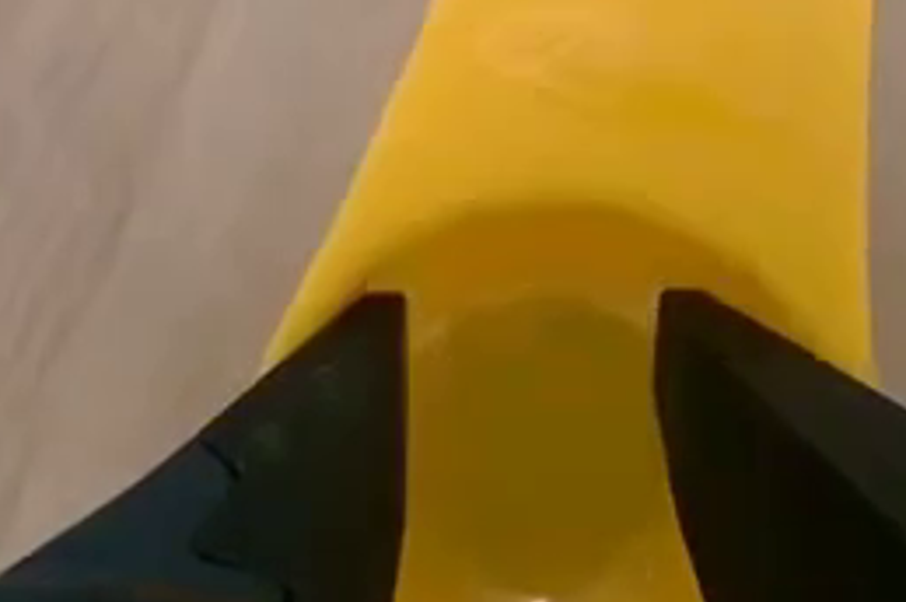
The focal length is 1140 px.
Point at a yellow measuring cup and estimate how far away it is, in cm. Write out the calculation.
Location: (613, 155)
Endpoints: (377, 138), (866, 158)
Size in the image = sqrt((866 - 377)^2 + (158 - 138)^2) = 489 px
Actual size ≈ 5.0 cm
Depth = focal length * actual size / size in the image = 1140 * 5.0 / 489 = 11.7 cm
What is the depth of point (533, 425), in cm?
11.7
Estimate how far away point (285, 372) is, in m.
0.09
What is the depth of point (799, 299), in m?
0.11
